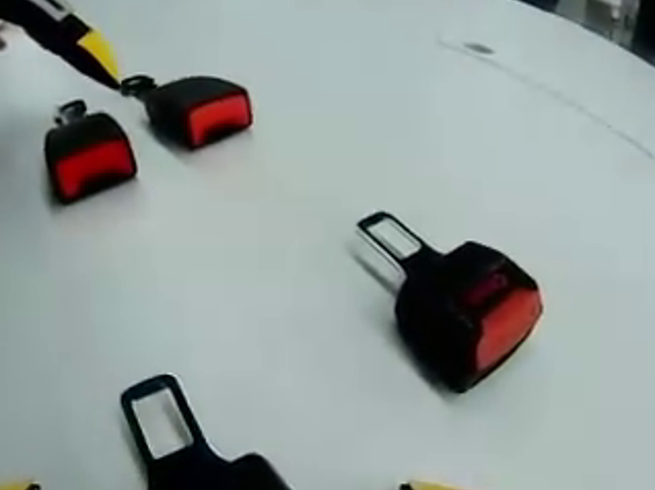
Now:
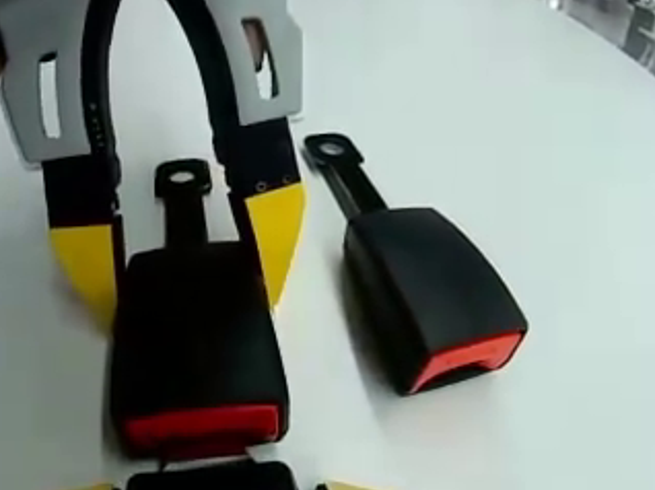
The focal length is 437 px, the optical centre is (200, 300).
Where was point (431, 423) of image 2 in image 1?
[212, 161]
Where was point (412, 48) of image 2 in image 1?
[190, 20]
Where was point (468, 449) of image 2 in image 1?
[241, 163]
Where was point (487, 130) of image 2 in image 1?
[244, 46]
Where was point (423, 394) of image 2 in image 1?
[204, 153]
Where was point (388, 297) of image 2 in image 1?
[160, 113]
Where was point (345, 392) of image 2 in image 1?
[157, 166]
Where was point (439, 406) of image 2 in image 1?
[216, 154]
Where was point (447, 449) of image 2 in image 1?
[226, 167]
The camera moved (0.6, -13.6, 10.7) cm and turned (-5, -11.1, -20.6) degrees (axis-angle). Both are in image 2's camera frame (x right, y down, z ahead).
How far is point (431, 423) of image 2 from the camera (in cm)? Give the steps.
In image 1: (212, 161)
Lens distortion: too large to triangulate
Depth ~ 13.8 cm
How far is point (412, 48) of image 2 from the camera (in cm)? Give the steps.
In image 1: (190, 20)
Lens distortion: too large to triangulate
Depth ~ 36.4 cm
